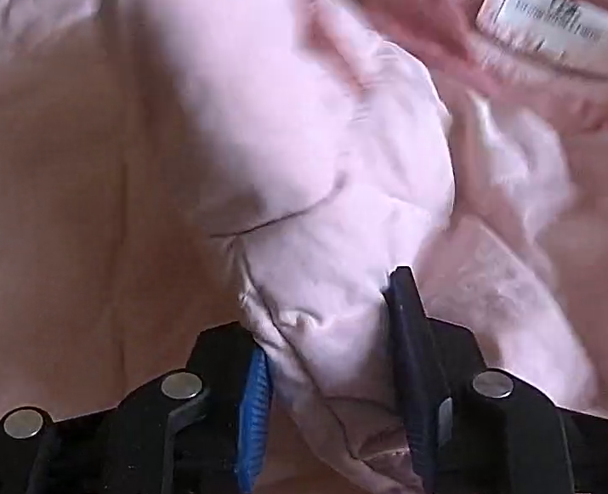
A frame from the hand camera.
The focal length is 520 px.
1. The spot at pixel (x=228, y=52) vs the spot at pixel (x=572, y=307): is the first one nearer the camera?
Yes
2. camera to the spot at pixel (x=497, y=360) distance pls
Round it.
About 11 cm
3. Who's farther from the camera here, the spot at pixel (x=510, y=67) or the spot at pixel (x=218, y=155)?
The spot at pixel (x=510, y=67)
4. Straight-line distance, the spot at pixel (x=218, y=155) to the spot at pixel (x=510, y=67)? Round it.
About 21 cm
